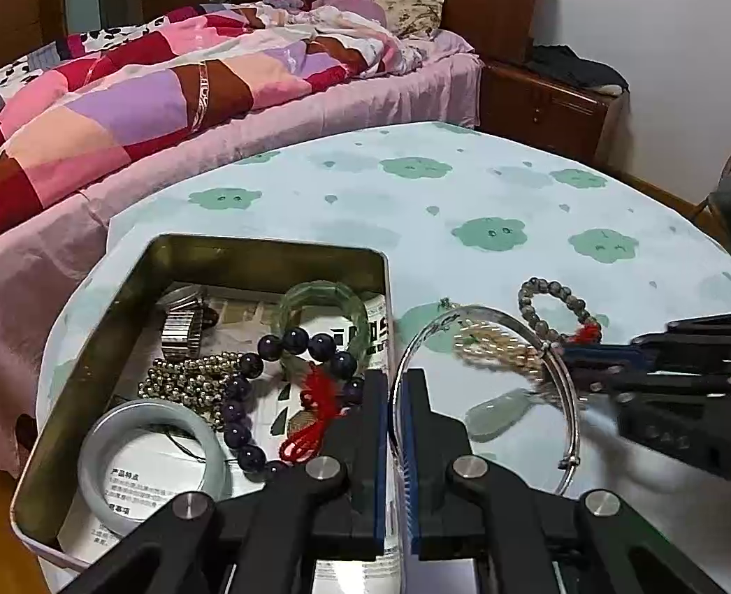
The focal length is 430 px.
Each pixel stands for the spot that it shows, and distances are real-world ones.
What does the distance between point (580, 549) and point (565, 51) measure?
6.642 feet

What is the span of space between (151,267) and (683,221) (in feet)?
1.648

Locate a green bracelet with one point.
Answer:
(326, 297)

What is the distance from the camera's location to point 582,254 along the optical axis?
13.15 inches

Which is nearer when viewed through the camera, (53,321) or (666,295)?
(666,295)

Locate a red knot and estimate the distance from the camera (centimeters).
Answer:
[314, 397], 20.7 centimeters

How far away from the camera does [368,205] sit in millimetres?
377

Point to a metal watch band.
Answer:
[182, 330]

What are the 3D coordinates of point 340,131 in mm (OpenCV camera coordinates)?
(-71, -446, 1104)

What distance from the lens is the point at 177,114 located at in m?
0.810

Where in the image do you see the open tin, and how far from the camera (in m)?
(259, 249), 0.260 m

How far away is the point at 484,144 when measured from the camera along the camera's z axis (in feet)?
1.552

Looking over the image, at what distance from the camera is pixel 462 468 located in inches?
3.13

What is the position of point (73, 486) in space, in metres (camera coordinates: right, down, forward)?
(-0.140, 0.092, 0.156)

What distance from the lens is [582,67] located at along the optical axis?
142.3cm

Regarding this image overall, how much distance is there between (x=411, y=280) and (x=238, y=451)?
0.174 metres

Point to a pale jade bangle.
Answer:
(104,439)

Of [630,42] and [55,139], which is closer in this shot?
[55,139]

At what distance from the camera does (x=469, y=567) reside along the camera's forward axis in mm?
160

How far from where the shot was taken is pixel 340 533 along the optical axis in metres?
0.069

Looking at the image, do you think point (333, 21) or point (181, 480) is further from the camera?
point (333, 21)

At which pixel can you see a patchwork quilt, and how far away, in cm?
(119,96), 73.7 cm

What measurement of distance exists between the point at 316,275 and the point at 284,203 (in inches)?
4.97
